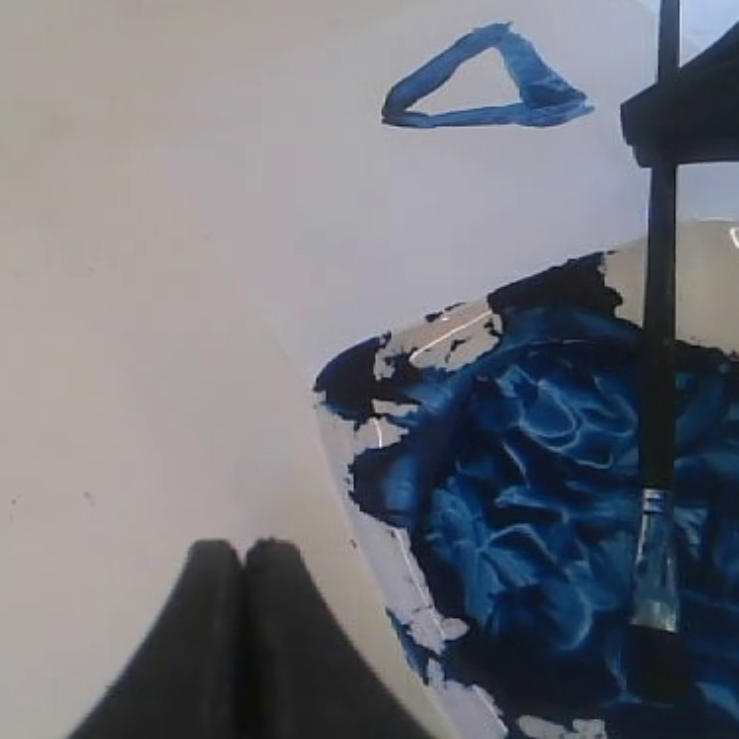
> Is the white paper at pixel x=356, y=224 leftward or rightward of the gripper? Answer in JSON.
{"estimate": "right"}
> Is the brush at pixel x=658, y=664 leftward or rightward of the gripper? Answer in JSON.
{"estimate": "right"}
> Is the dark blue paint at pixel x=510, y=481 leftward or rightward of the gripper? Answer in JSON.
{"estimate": "right"}
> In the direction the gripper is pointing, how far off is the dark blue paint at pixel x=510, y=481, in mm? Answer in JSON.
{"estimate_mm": 241}
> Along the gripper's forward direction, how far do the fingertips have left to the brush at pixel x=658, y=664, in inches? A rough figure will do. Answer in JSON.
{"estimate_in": 7}
